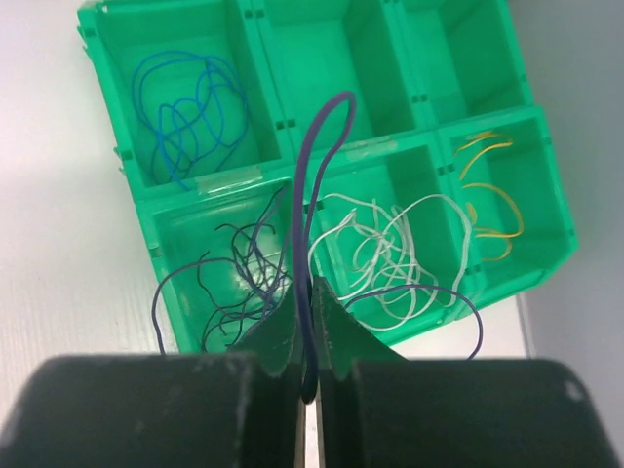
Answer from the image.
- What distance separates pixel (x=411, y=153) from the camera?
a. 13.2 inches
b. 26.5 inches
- a. 13.2 inches
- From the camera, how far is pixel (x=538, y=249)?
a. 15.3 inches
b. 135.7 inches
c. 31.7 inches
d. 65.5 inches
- a. 15.3 inches
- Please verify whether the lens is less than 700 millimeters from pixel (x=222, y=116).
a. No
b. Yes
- b. Yes
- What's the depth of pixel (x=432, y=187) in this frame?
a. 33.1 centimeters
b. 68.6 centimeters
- a. 33.1 centimeters
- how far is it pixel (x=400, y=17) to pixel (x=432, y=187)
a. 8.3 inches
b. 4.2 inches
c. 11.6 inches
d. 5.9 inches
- d. 5.9 inches
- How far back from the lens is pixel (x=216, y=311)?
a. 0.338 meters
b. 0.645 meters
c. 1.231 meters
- a. 0.338 meters
